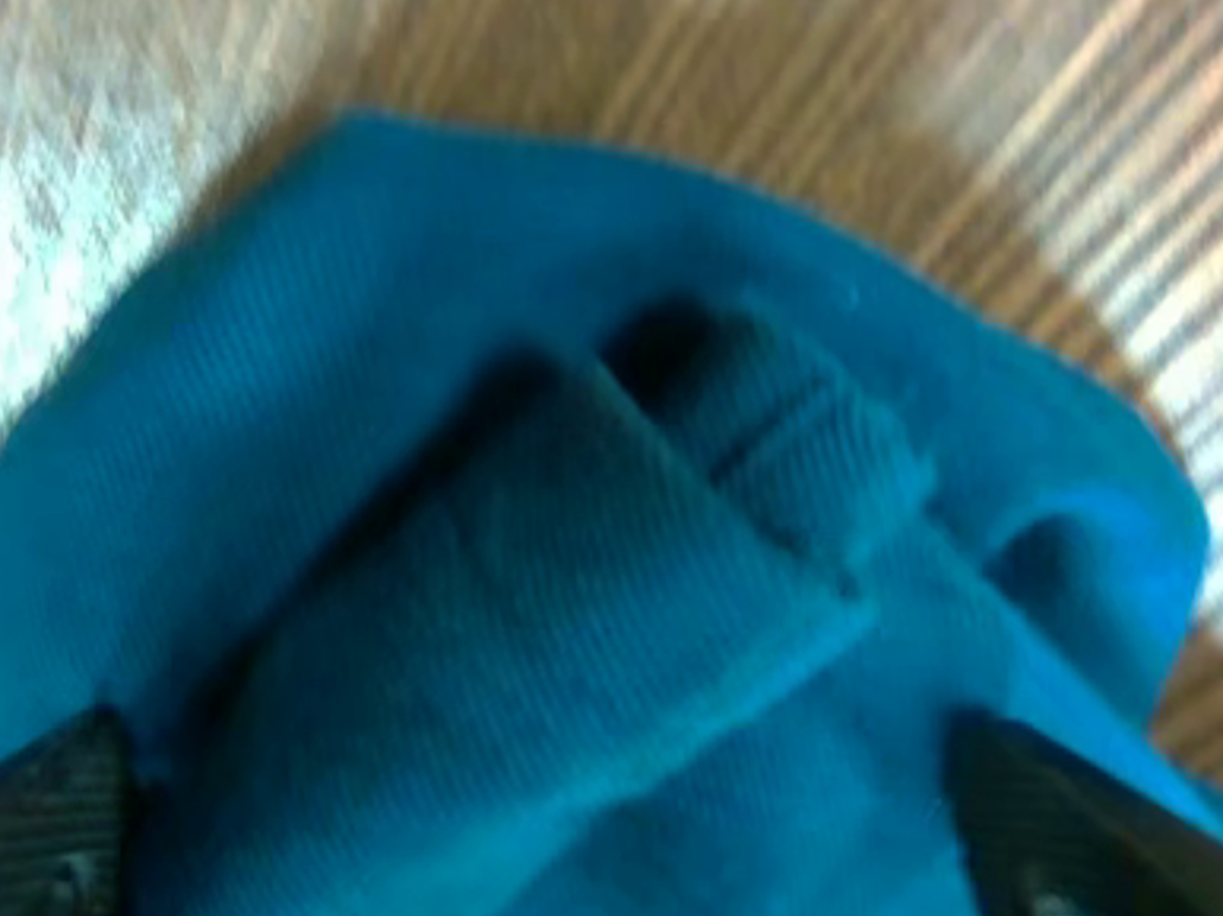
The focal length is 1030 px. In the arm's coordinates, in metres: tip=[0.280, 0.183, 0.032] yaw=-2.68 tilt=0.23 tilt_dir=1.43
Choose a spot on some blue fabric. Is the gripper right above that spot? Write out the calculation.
Blue fabric: at (530, 508)
Spot straight below the gripper: (564, 761)
Gap right in the picture ≈ -0.003 m
Gap up in the picture ≈ 0.030 m
Picture right, in the arm's axes = (cos(yaw), sin(yaw)) = (cos(-2.68), sin(-2.68)) = (-0.895, -0.445)
Picture up, in the arm's axes = (-sin(yaw), cos(yaw)) = (0.445, -0.895)
Move = gap right × picture right + gap up × picture up = -0.003 × (-0.895, -0.445) + 0.030 × (0.445, -0.895) = (0.016, -0.026) m
New position = tip + move = (0.280, 0.183) + (0.016, -0.026) = (0.296, 0.157) m
Length of the move = √(0.016² + (-0.026)²) = 0.031 m
Lined up (within 0.02 m)? 0.031 ≥ 0.02, so no
